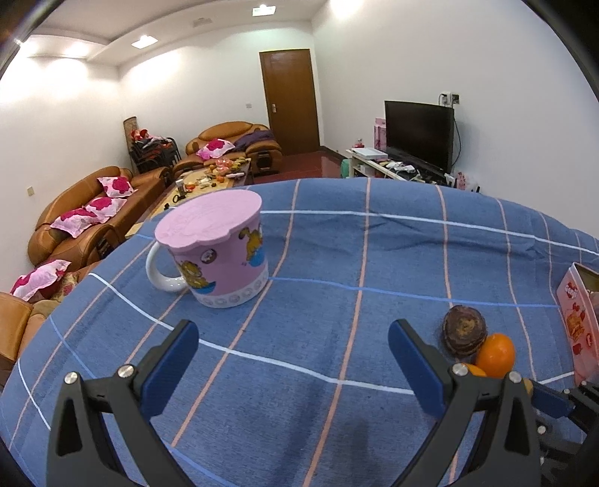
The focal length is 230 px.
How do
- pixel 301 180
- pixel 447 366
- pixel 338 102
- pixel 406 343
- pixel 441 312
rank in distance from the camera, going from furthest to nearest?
pixel 338 102 → pixel 301 180 → pixel 441 312 → pixel 406 343 → pixel 447 366

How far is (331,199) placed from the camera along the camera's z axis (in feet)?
0.858

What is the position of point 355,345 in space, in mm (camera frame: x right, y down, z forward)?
(47, 67, 158)

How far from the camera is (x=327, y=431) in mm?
109

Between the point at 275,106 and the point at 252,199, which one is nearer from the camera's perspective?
the point at 252,199

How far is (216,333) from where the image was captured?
0.182m

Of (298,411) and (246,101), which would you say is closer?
(298,411)

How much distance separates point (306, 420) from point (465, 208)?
0.867 feet

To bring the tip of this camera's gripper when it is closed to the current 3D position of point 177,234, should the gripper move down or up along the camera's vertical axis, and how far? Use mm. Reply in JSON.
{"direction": "up", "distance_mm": 52}

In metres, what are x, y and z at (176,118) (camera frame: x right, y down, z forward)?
(-2.035, -2.415, 3.125)

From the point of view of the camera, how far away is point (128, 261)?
23.8 cm

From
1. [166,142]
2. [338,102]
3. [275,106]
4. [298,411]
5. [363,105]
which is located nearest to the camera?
[298,411]

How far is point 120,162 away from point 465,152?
4.604m

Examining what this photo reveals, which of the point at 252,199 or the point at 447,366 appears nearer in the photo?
the point at 447,366

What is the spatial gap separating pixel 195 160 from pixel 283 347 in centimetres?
323.5

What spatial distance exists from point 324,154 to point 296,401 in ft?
13.885

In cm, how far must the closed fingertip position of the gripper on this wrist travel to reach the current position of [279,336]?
5.4

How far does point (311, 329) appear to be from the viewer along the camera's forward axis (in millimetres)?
176

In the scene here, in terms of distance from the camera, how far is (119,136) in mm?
2792

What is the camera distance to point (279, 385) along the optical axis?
0.139m

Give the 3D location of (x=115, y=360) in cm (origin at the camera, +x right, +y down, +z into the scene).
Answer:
(-16.6, 9.8, 15.0)

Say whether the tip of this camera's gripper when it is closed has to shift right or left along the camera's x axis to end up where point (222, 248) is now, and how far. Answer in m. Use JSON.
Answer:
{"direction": "left", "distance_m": 0.053}

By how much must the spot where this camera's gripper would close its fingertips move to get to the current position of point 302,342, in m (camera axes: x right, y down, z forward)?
(0.008, 0.031, 0.037)

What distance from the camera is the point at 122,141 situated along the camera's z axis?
2899 mm

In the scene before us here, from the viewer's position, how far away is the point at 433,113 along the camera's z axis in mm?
1073

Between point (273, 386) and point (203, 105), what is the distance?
430.7 cm

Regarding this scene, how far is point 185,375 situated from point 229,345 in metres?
0.046
